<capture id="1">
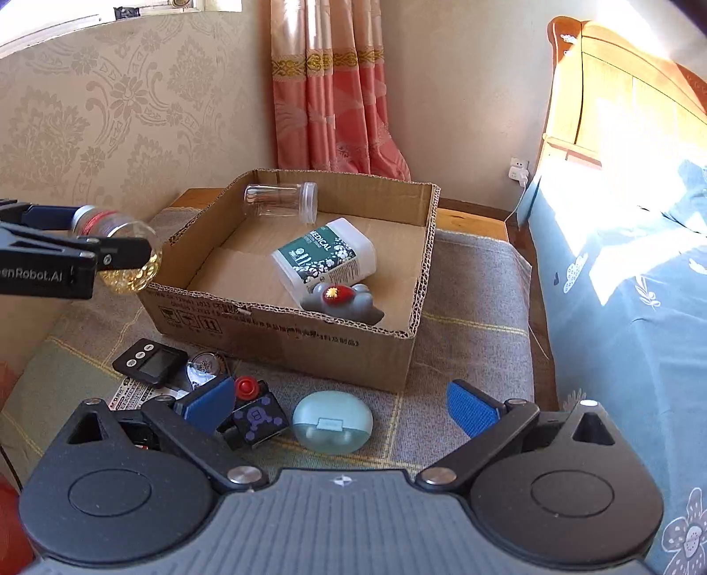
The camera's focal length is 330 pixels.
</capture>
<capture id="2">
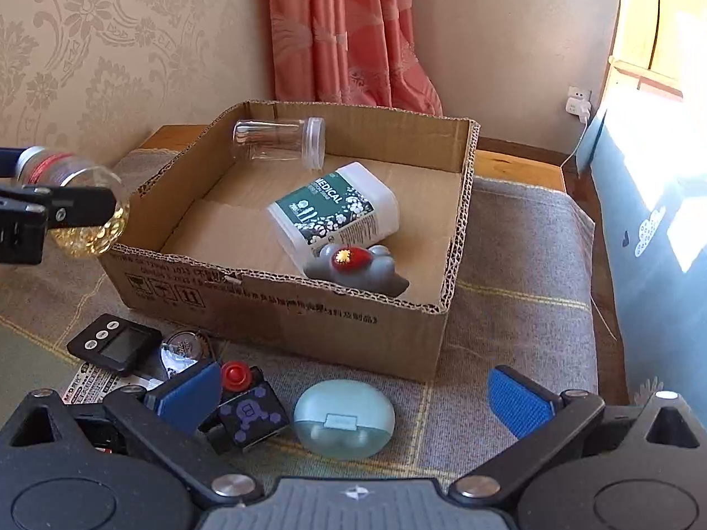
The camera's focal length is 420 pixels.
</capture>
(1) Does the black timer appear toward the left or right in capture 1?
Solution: Left
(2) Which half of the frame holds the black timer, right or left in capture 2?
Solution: Left
